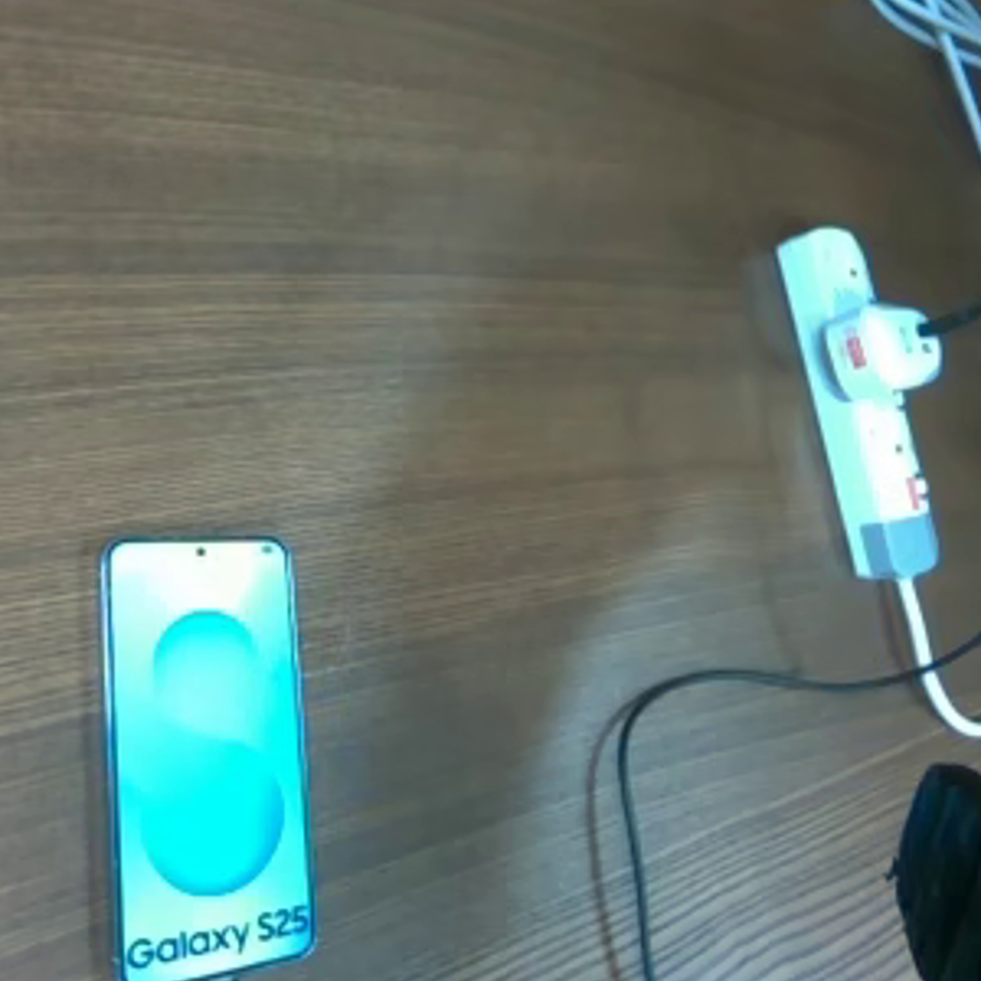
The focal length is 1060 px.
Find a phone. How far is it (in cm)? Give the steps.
Position in the image: (201, 645)
Endpoints: (109, 767), (301, 758)
Size in pixels = sqrt((301 - 109)**2 + (767 - 758)**2) = 192 px
True size ~ 6.7 cm
Distance from the camera = focal length * true size / size in pixels = 1060 * 6.7 / 192 = 37.0 cm
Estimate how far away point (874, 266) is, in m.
0.683
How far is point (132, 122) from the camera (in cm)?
41.0
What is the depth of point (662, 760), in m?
0.483
